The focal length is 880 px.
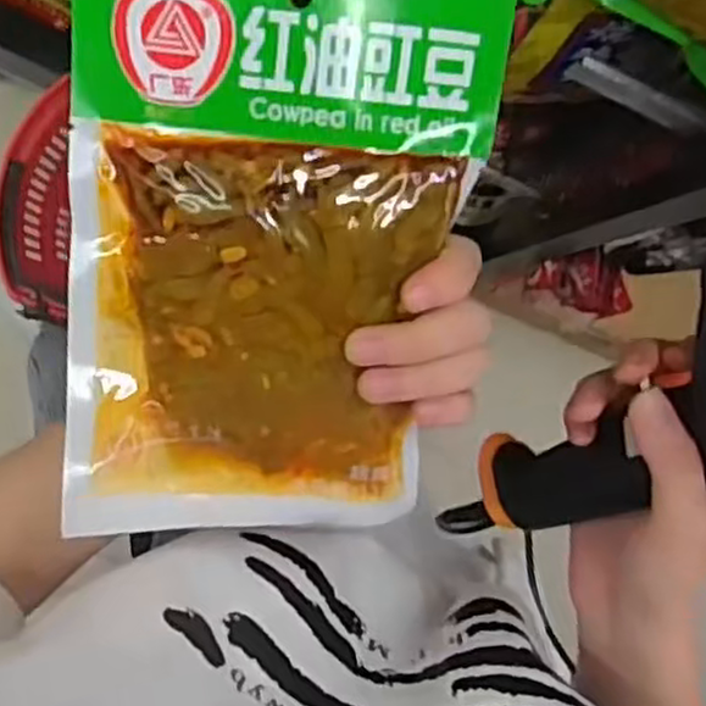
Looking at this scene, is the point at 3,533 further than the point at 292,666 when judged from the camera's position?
Yes

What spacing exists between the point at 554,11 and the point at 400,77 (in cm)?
44.6

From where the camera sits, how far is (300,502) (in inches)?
13.56

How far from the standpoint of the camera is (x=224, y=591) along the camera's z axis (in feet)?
1.095

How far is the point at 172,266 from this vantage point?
299mm

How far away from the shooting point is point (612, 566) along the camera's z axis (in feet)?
1.238

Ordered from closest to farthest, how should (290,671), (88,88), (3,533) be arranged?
1. (88,88)
2. (290,671)
3. (3,533)

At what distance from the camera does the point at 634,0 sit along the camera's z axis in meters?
0.577

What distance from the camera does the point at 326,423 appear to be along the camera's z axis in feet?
1.073

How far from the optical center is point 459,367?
31.8cm

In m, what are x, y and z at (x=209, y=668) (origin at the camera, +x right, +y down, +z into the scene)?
(-0.049, 0.108, 0.294)

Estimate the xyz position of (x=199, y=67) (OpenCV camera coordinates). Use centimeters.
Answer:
(-5.0, -9.3, 28.7)

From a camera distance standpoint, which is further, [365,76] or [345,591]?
[345,591]

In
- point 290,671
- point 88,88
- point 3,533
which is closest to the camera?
point 88,88

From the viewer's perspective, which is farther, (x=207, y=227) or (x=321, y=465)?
(x=321, y=465)

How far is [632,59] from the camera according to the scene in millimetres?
731

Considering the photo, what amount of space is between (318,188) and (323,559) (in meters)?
0.182

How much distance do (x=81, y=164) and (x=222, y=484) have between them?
0.128 meters

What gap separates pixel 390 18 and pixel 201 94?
0.217ft

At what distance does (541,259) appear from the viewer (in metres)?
0.979

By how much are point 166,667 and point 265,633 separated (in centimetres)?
5.9

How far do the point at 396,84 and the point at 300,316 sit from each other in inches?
3.32

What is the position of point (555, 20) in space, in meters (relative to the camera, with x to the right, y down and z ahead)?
(0.155, -0.255, 0.693)
